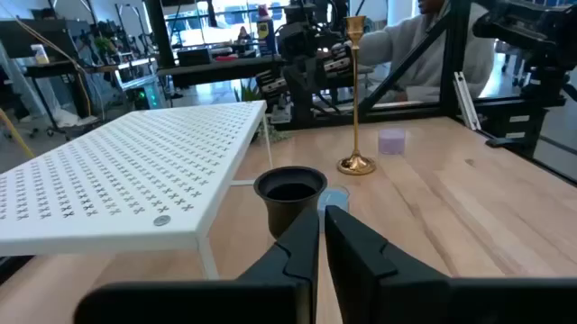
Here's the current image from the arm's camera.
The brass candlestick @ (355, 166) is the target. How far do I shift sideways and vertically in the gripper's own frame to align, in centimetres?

The in-plane displacement from the gripper axis to the brass candlestick @ (355, 166) amounts to 9.9 centimetres to the right and 11.6 centimetres down.

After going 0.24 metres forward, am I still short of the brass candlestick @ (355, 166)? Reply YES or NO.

YES

